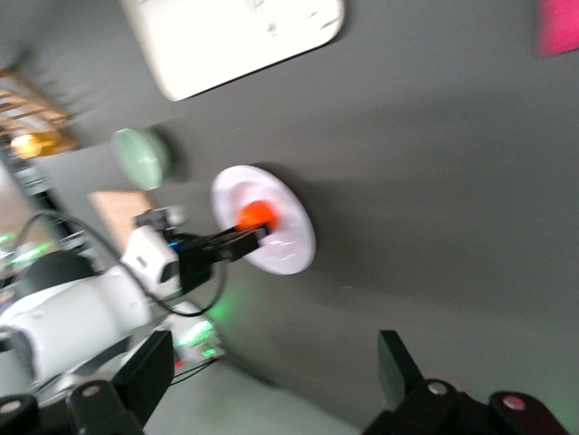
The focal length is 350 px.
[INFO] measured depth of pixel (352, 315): 65.3 centimetres.
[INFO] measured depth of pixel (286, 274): 65.8 centimetres.
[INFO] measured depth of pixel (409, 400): 10.1 centimetres.
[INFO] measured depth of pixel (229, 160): 63.6 centimetres.
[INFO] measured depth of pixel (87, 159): 103.3 centimetres.
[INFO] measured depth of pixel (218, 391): 108.5 centimetres.
